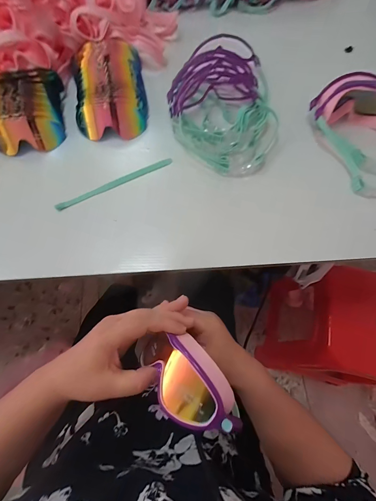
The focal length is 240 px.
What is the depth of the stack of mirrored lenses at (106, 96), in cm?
48.7
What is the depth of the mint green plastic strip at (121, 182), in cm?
42.8
